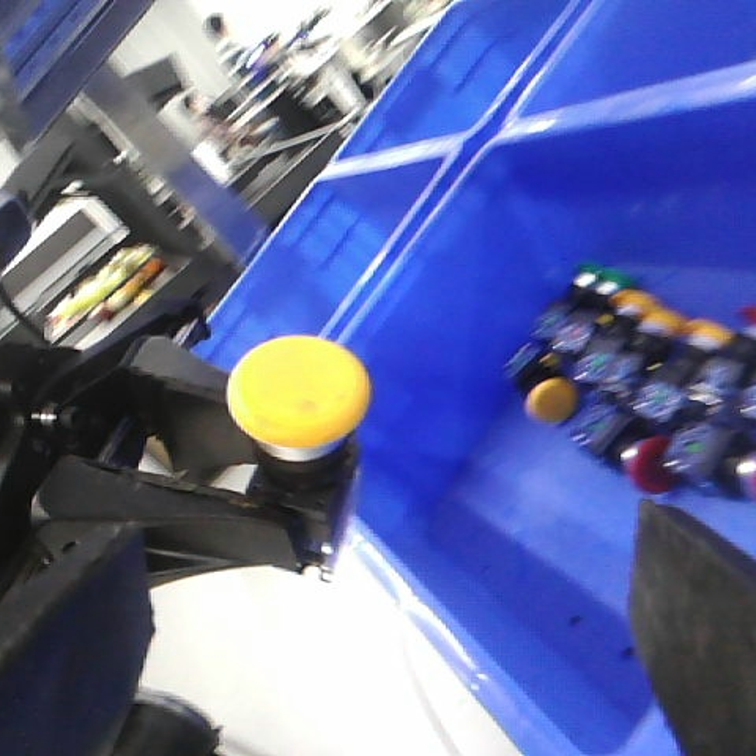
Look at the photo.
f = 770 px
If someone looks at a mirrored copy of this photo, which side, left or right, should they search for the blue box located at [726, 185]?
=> Left.
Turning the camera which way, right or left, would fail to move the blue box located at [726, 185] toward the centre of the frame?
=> Left.
